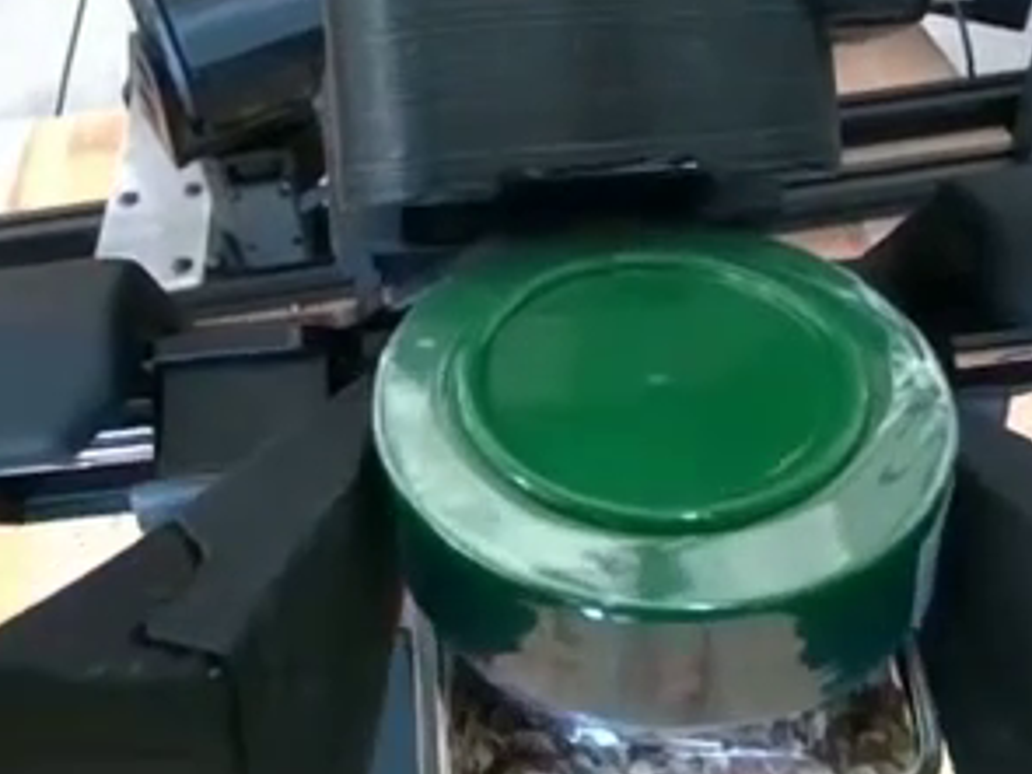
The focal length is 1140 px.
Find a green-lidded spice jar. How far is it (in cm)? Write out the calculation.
Pixel: (662, 411)
Edges: (393, 479), (949, 479)
Apparent size = 949 − 393 = 556 px
Physical size ≈ 4.1 cm
Depth = focal length × physical size / apparent size = 1140 × 4.1 / 556 = 8.4 cm
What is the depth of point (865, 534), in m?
0.077
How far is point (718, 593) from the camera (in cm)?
7.5
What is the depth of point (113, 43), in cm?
237.3
